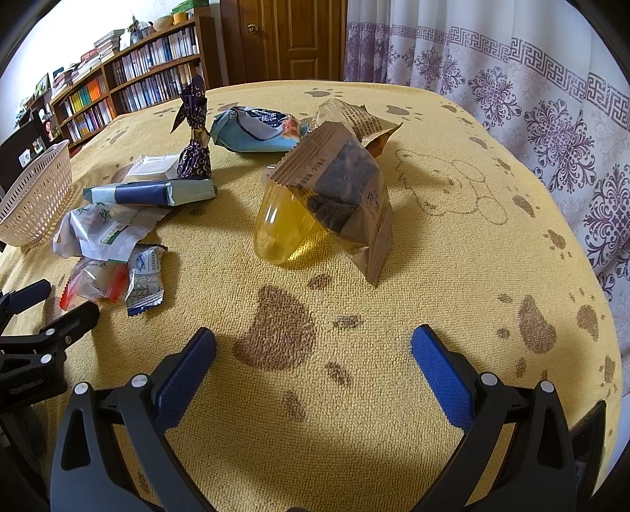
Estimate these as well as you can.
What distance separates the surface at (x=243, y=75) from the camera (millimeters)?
Depth: 1244 millimeters.
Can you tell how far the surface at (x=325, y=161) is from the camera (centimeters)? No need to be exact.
Estimated at 11 centimeters.
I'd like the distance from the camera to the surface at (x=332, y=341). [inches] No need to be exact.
The surface at (x=332, y=341) sits about 4 inches away.
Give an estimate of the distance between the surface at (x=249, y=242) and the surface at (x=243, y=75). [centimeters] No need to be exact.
About 170 centimeters.
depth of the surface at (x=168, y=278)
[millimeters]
133 millimeters from the camera.
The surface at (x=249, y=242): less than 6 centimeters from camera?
no
